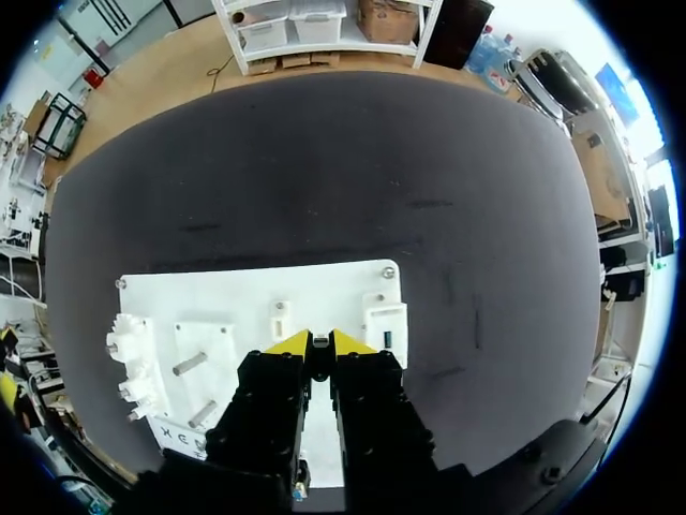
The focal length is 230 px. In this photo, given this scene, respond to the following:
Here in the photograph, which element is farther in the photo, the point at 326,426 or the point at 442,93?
the point at 442,93

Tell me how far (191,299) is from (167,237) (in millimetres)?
71

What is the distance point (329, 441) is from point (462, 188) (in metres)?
0.27

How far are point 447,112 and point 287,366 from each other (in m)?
0.28

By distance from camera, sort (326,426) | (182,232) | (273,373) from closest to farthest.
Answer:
(273,373), (326,426), (182,232)

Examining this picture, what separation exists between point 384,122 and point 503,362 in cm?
28.3

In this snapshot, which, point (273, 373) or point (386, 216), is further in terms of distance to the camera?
point (386, 216)

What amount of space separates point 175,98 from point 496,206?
1.76 metres

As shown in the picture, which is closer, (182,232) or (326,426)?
(326,426)

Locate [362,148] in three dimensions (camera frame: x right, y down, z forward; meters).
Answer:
(0.030, -0.095, 0.195)

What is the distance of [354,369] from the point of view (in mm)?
74

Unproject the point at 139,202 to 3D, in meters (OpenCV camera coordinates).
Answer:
(-0.222, -0.056, 0.191)

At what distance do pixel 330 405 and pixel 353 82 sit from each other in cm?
32.9

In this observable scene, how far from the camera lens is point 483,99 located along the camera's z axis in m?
0.21

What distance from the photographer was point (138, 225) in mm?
188

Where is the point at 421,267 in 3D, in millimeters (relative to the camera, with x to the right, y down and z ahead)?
(78, 15, 182)

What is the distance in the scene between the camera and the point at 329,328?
169mm

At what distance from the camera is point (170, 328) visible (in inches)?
6.61

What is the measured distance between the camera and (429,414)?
164 mm

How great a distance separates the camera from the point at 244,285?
0.17 m

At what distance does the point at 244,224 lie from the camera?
0.614 ft

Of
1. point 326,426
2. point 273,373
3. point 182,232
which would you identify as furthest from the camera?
point 182,232

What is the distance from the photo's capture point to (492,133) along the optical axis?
0.20m
